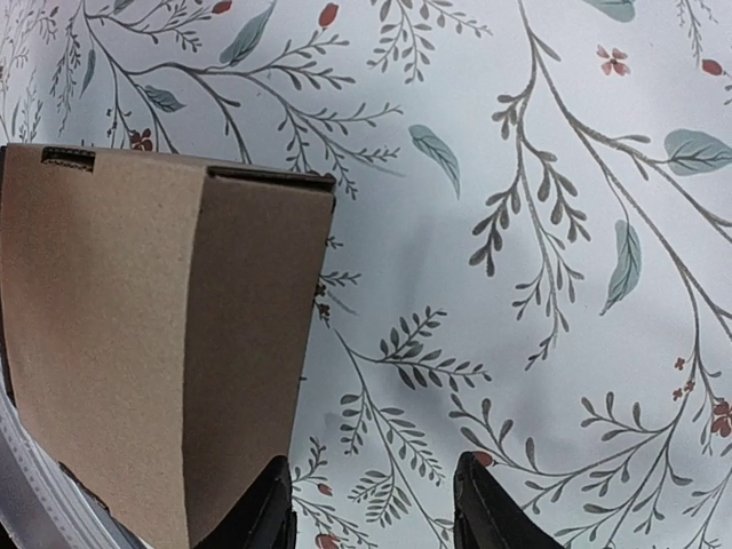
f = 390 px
Looking at this photo, would you say the spot at pixel (x=318, y=308) is nearer to the camera than the spot at pixel (x=471, y=512)?
=> no
Can you tell how far the spot at pixel (x=655, y=15) is from the camera, in millimeters? Reply in plain English.
=> 81 mm, roughly.
How far from the camera would you say the spot at pixel (x=120, y=229) is, in millimeters? Reply in plain English.
=> It's about 68 mm away.
From where this photo was taken, how far away is the spot at pixel (x=216, y=515), in millimeters? Reply in plain English.
=> Somewhere near 90 mm.
Q: distance between the spot at pixel (x=120, y=229) and the spot at pixel (x=216, y=515), in millimeters? Reply in plain English.
=> Straight line: 81 mm.
Camera distance of the spot at pixel (x=637, y=387), in millimeters? Reply in plain English.
=> It's 99 mm away.
Depth estimate for the spot at pixel (x=389, y=437), please. (in millimeters) Reply in plain English.
=> It's about 125 mm away.
